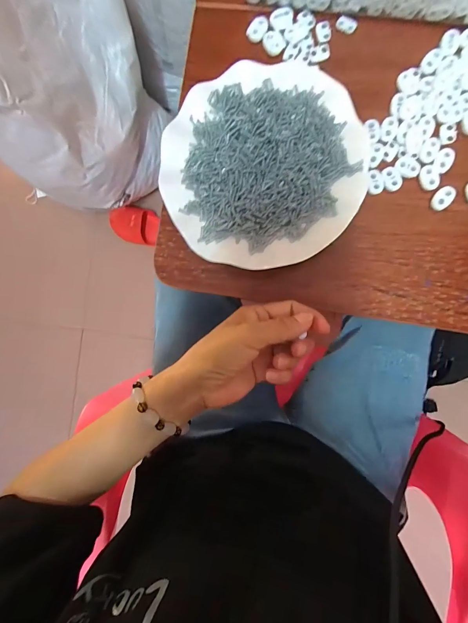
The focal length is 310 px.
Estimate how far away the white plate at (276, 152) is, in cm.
29.3
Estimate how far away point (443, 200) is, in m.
0.281
